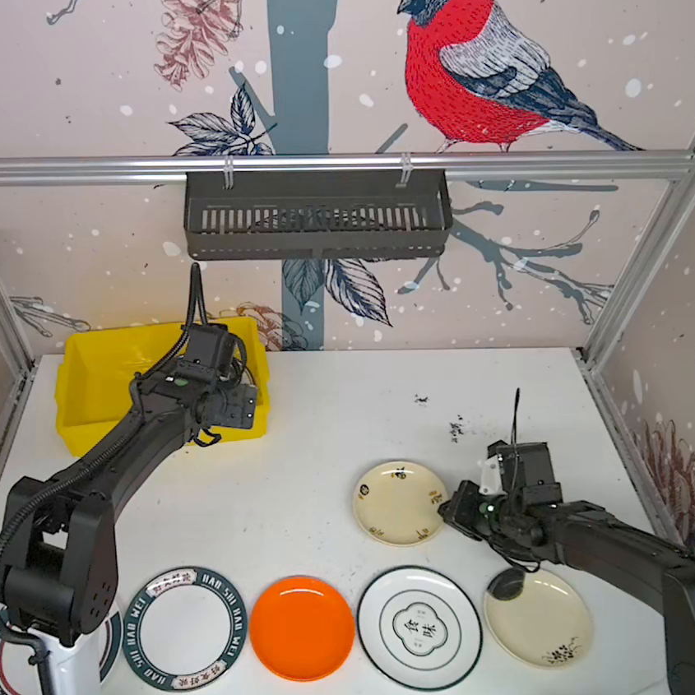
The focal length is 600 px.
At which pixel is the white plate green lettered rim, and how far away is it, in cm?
(183, 629), 87.7 cm
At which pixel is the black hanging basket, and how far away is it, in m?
(225, 220), 0.968 m
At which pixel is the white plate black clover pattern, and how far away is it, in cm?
(418, 629), 87.3 cm
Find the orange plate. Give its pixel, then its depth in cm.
(303, 628), 87.3 cm
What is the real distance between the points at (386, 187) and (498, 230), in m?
0.26
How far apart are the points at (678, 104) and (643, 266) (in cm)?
28.6
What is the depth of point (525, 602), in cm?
90.1
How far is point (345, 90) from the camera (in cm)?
91.1
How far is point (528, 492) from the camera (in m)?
0.75
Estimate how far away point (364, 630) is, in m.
0.86
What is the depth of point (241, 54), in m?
0.87
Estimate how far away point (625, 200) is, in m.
1.02
